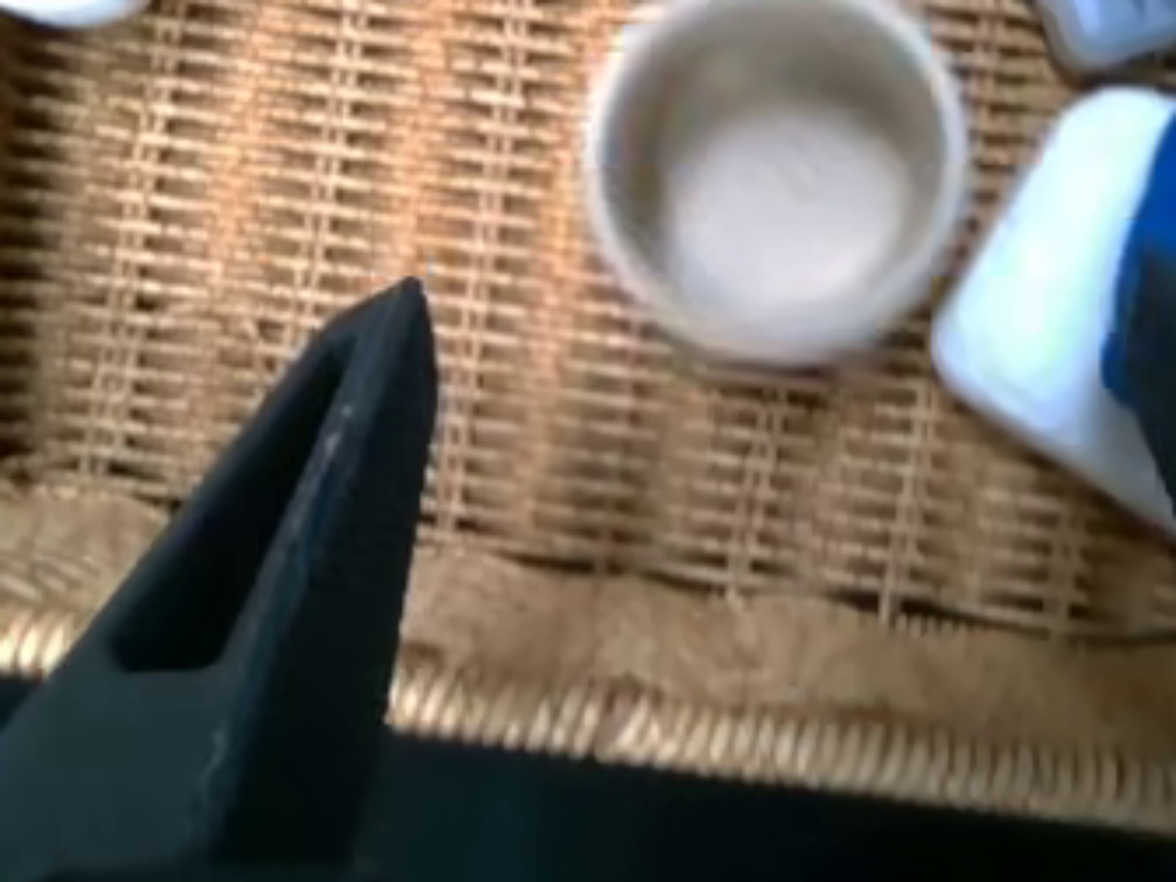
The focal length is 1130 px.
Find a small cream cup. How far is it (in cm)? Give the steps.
Position in the image: (771, 141)
Endpoints: (603, 79), (968, 189)
Size in pixels = sqrt((968 - 603)^2 + (189 - 79)^2) = 381 px
Actual size: about 6.4 cm
Depth = focal length * actual size / size in pixels = 1130 * 6.4 / 381 = 19.0 cm
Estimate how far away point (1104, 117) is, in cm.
18.0
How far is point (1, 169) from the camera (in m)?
0.20
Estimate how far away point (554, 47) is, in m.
0.20
